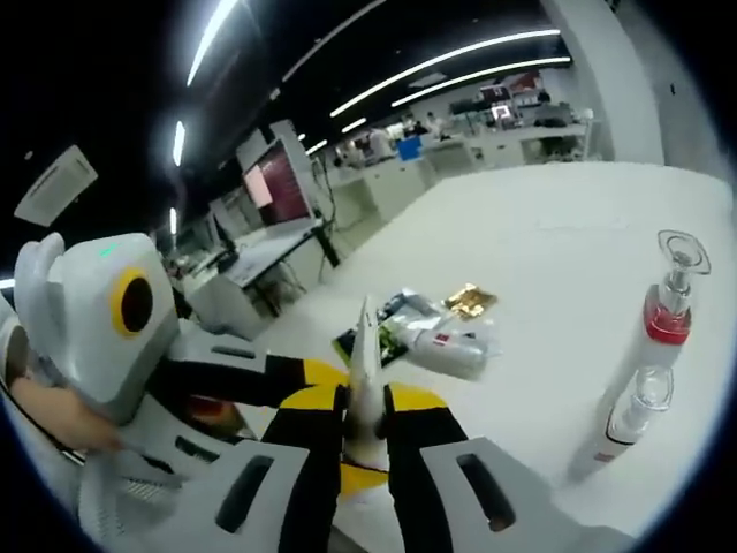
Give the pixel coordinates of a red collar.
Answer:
(669, 310)

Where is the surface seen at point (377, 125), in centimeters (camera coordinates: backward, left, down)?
(-458.5, -28.9, -333.1)

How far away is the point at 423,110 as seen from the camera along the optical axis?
430.0cm

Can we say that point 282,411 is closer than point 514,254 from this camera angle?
Yes

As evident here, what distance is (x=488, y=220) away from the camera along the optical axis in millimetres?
519

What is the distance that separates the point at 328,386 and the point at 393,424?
1.51 inches

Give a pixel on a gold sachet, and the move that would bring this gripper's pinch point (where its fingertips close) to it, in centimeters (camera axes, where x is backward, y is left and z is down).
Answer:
(469, 301), offset (-20.5, -14.2, -2.1)

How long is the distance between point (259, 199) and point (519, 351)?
81.4cm

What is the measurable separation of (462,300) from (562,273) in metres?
0.169

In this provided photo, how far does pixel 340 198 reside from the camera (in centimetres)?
333.2

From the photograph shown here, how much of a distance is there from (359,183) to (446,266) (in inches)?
116.75

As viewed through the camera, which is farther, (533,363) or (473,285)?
(473,285)

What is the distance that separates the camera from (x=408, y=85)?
3934 millimetres

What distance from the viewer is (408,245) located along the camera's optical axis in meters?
0.588

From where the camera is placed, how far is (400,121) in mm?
4532

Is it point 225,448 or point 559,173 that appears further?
point 559,173

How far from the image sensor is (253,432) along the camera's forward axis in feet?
0.904

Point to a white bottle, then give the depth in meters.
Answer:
[455,346], 0.243 meters

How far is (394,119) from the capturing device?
4.508 metres

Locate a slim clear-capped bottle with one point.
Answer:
(628, 421)

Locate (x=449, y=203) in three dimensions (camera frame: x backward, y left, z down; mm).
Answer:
(-737, -279, -243)

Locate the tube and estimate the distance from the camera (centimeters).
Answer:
(367, 346), 10.7 centimeters
